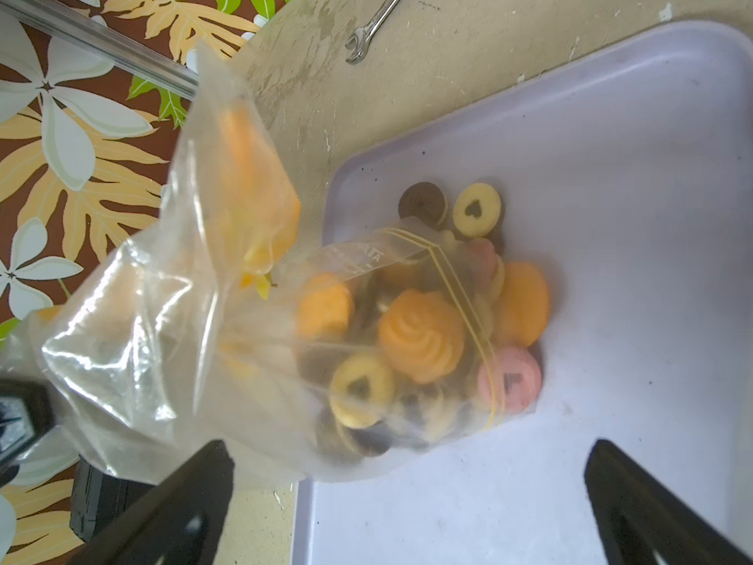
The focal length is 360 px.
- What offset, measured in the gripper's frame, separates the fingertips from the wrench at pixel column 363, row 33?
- 1.7 inches to the left, then 4.2 inches up, then 12.6 inches forward
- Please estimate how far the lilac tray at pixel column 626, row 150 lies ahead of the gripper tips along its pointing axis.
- 4.3 inches
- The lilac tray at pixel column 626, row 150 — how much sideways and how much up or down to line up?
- 4.0 inches to the right, then 2.1 inches up
